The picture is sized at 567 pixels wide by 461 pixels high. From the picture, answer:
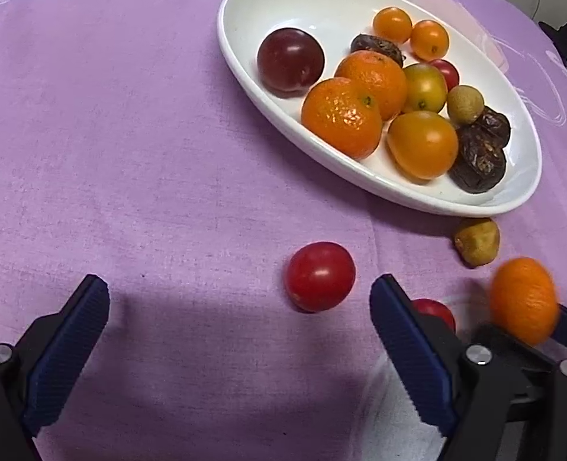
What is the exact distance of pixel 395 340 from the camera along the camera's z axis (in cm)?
10.2

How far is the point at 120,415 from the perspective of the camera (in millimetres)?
116

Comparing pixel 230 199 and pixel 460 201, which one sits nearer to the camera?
pixel 230 199

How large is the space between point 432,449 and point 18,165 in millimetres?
245

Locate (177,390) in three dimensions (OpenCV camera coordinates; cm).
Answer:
(-3.9, 6.3, 12.7)

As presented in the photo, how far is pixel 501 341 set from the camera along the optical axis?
0.452 feet

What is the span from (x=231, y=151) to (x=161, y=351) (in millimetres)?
106

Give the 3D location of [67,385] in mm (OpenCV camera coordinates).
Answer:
(-54, 43, 77)

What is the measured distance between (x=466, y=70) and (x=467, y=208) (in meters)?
0.199

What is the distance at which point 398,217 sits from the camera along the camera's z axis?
19.5cm

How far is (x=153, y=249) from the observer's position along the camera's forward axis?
0.150 metres

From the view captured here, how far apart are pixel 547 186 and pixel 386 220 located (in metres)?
0.194

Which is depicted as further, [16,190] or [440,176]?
[440,176]

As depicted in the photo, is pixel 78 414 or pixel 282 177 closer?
pixel 78 414

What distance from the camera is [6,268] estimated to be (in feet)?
0.406

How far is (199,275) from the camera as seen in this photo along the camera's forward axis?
15.1 centimetres

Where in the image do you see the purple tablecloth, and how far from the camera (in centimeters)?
(101,124), 17.0 centimeters

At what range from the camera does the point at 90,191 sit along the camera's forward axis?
5.99 inches
